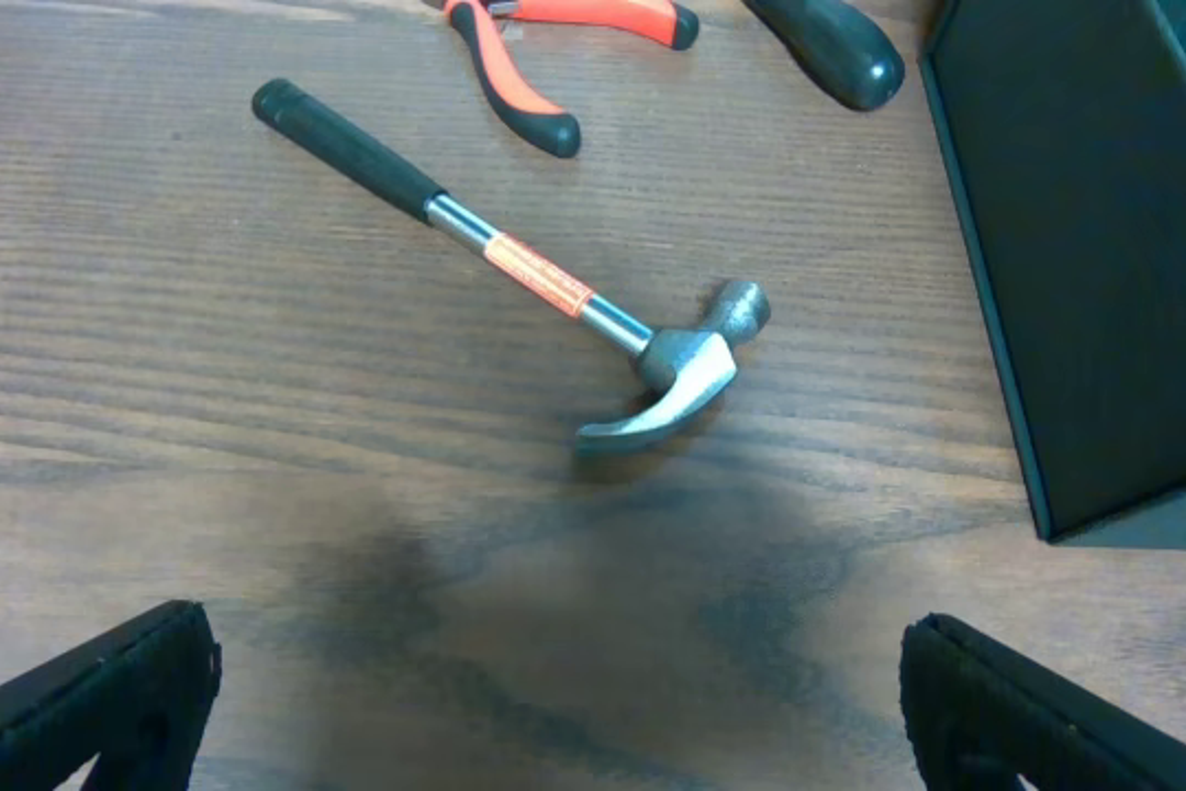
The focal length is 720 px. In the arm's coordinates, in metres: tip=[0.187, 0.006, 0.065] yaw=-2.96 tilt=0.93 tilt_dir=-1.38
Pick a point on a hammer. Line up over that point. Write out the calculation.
Hammer: pixel (686, 365)
Where the gripper would land: (562, 697)
Offset right in the image ≈ 0.031 m
Offset up in the image ≈ 0.077 m
Image right, in the arm's axes = (cos(yaw), sin(yaw)) = (cos(-2.96), sin(-2.96)) = (-0.984, -0.181)
Image up, in the arm's axes = (-sin(yaw), cos(yaw)) = (0.181, -0.984)
Move = offset right * image right + offset up * image up = 0.031 * (-0.984, -0.181) + 0.077 * (0.181, -0.984) = (-0.017, -0.081) m
New position = tip + move = (0.187, 0.006) + (-0.017, -0.081) = (0.170, -0.075) m
Length of the move = sqrt((-0.017)^2 + (-0.081)^2) = 0.083 m
Lined up already (within 0.02 m)? 0.083 >= 0.02, so no
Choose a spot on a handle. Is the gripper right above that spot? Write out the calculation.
Handle: pixel (291, 110)
Where the gripper would land: (562, 697)
Offset right in the image ≈ -0.091 m
Offset up in the image ≈ 0.176 m
Image right, in the arm's axes = (cos(yaw), sin(yaw)) = (cos(-2.96), sin(-2.96)) = (-0.984, -0.181)
Image up, in the arm's axes = (-sin(yaw), cos(yaw)) = (0.181, -0.984)
Move = offset right * image right + offset up * image up = -0.091 * (-0.984, -0.181) + 0.176 * (0.181, -0.984) = (0.121, -0.157) m
New position = tip + move = (0.187, 0.006) + (0.121, -0.157) = (0.308, -0.151) m
Length of the move = sqrt(0.121^2 + (-0.157)^2) = 0.198 m
Lined up (within 0.02 m)? 0.198 >= 0.02, so no
